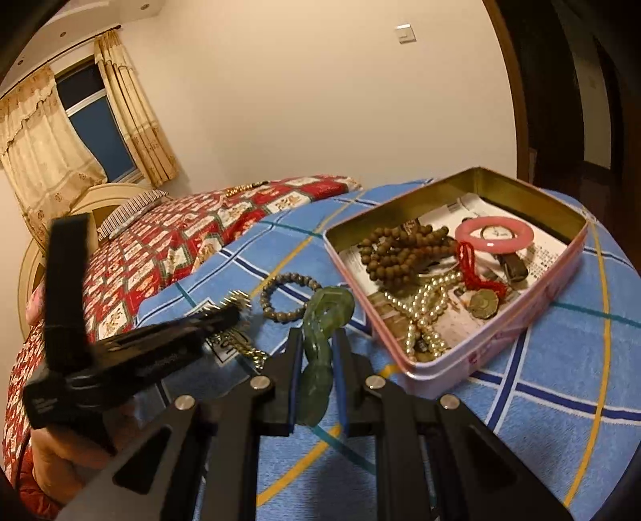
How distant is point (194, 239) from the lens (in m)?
0.450

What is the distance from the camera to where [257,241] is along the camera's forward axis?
1.066 feet

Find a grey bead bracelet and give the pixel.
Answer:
[291,277]

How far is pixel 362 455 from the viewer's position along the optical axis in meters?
0.108

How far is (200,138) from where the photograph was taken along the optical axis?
1.944 metres

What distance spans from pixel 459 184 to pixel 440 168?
1.113 m

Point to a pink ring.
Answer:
[495,237]

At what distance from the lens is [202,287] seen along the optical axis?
0.930 feet

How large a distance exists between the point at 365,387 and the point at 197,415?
0.186 ft

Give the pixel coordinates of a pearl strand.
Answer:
(425, 305)

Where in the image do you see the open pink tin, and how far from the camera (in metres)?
(446, 372), 0.100 metres

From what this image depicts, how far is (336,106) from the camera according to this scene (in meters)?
1.174

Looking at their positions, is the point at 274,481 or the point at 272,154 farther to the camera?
the point at 272,154

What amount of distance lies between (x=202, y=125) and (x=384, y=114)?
1775mm

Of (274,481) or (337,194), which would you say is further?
(337,194)

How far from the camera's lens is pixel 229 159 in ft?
6.663

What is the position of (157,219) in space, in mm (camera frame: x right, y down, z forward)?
(-764, -270, 1014)

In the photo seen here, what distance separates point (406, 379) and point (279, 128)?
177.5 centimetres

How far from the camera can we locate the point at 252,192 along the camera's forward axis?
23.80 inches

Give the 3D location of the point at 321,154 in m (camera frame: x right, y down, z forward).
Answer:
(0.059, -0.786, 1.478)

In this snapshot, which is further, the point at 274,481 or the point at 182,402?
the point at 274,481
